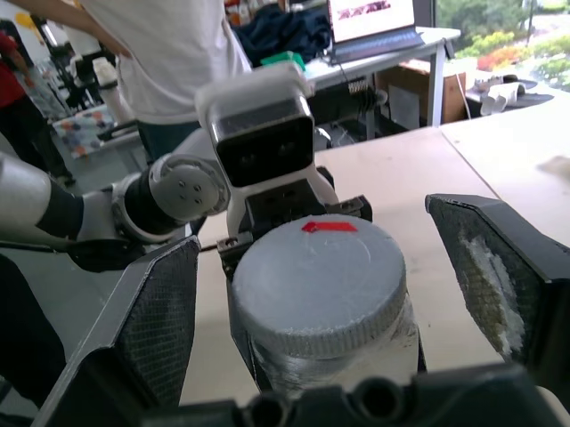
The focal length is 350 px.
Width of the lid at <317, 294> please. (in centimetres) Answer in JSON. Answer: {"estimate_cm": 4.3}
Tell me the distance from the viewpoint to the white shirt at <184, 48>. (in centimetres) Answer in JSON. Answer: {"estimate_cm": 96.1}
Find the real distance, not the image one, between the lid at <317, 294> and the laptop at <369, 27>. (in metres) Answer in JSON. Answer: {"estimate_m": 1.319}
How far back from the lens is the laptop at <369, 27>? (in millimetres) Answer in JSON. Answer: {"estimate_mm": 1189}
